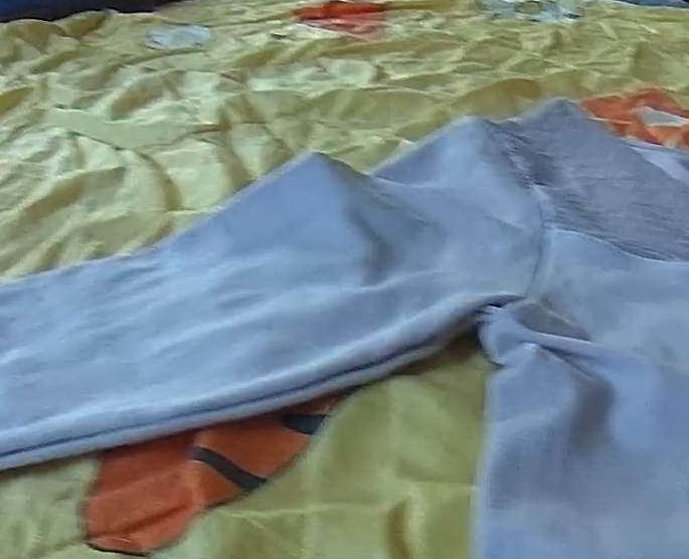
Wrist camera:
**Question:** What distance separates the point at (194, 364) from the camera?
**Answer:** Approximately 9.0 inches

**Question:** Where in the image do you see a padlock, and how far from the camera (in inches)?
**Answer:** Not in the image

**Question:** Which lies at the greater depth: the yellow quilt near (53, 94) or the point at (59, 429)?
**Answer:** The yellow quilt near (53, 94)

